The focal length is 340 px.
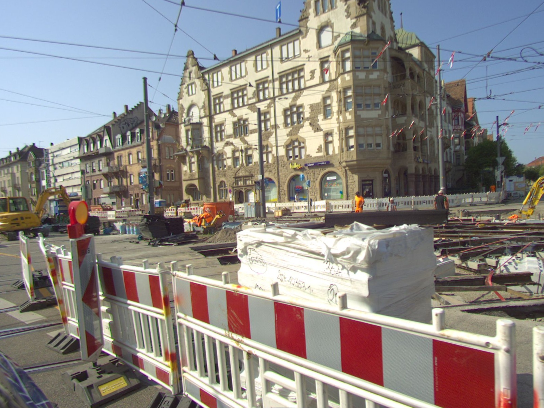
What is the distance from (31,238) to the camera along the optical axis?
21.6m

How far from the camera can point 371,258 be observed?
30.6ft

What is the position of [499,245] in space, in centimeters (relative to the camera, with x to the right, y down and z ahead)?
(607, 107, 883)

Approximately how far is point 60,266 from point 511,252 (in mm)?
13431

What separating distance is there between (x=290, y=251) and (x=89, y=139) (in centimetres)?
7036

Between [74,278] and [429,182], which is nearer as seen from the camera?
[74,278]

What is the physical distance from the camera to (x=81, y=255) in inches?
539

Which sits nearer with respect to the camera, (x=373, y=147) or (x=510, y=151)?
(x=373, y=147)

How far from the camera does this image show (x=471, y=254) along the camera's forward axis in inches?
320

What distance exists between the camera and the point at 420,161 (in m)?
35.6

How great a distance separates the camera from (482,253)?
329 inches

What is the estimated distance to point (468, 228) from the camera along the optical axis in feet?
42.4

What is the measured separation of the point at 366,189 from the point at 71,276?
1278 inches

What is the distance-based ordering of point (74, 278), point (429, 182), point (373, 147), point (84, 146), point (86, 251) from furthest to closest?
1. point (84, 146)
2. point (429, 182)
3. point (373, 147)
4. point (86, 251)
5. point (74, 278)

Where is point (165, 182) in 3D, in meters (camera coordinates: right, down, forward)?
(-16.70, -3.27, 53.75)

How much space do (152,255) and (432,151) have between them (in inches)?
1515

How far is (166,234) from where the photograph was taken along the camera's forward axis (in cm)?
1511

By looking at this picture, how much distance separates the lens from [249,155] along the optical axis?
41176mm

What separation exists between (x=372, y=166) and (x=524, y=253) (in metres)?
23.7

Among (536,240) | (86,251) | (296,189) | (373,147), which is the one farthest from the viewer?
(296,189)

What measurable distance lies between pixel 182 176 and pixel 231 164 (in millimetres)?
9997

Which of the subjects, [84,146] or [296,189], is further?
[84,146]

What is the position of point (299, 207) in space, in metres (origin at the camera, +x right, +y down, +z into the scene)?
(2.71, 0.38, 33.28)
